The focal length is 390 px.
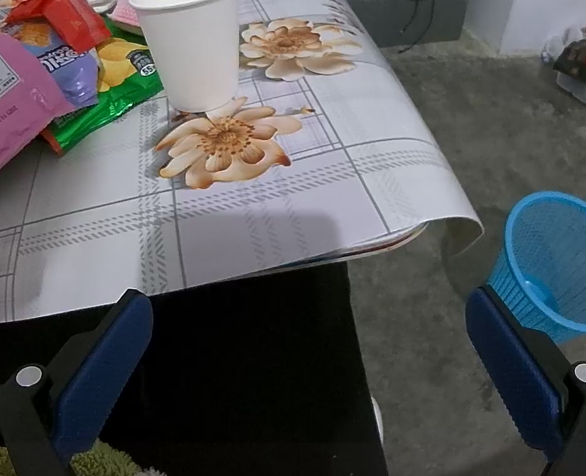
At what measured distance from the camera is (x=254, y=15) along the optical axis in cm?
34.1

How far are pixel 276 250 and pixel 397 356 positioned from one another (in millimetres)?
522

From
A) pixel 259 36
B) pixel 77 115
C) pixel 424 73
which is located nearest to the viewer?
pixel 77 115

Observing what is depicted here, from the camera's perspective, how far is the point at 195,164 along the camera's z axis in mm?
220

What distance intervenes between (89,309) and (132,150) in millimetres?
110

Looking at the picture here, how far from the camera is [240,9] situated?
0.354m

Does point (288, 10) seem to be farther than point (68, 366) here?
Yes

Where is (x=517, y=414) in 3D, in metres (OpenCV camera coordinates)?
(0.051, 0.043, 0.073)

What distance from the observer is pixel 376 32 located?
3.720ft

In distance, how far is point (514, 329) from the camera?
8.1cm

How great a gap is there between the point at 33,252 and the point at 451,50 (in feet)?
4.719

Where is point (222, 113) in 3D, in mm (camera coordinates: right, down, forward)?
(-48, -83, 247)

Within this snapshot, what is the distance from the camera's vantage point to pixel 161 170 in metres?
0.218

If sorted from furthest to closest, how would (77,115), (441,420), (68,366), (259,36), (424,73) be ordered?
(424,73) → (441,420) → (259,36) → (77,115) → (68,366)

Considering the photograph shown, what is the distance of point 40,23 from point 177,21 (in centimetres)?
13.8

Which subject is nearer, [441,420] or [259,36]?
[259,36]

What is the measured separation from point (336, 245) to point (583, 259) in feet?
2.084

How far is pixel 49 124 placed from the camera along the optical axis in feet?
0.699

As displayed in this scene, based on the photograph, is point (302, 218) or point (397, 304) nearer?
point (302, 218)

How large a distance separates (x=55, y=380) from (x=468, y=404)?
26.07 inches

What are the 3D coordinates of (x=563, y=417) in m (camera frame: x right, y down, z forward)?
(0.052, 0.038, 0.057)

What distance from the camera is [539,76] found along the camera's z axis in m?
1.138

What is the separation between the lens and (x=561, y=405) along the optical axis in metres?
0.059
